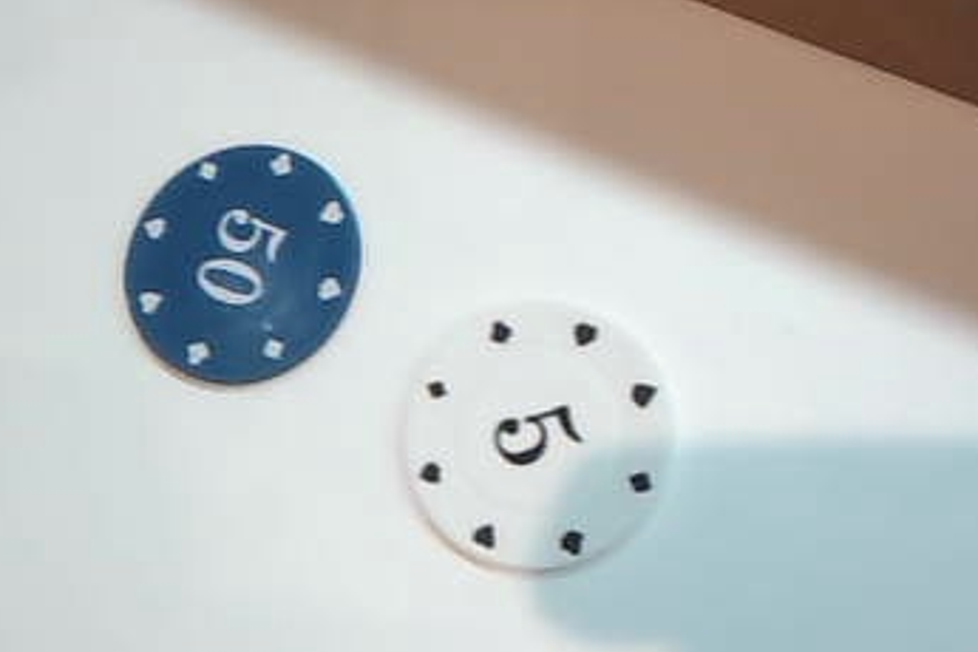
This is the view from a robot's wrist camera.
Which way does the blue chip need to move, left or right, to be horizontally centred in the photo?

right

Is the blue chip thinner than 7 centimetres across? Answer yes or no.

yes

